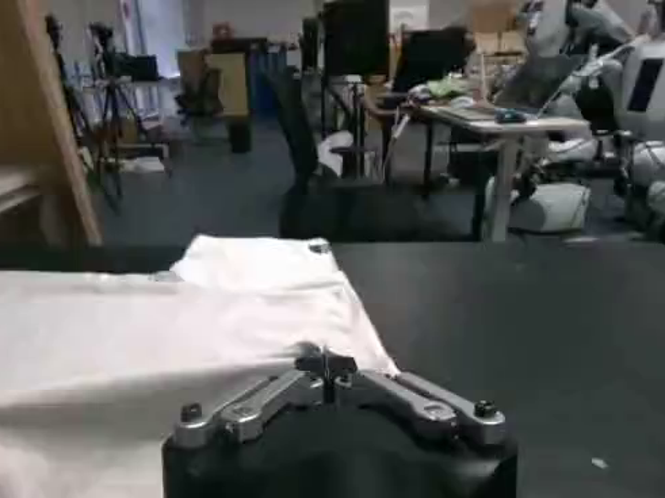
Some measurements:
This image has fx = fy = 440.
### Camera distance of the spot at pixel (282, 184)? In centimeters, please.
It's about 406.4 cm away.

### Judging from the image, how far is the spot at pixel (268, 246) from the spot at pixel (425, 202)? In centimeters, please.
I'd say 295.7 cm.

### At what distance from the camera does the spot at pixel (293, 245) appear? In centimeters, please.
Close to 57.0 cm.

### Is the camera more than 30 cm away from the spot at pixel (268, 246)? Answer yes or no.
yes

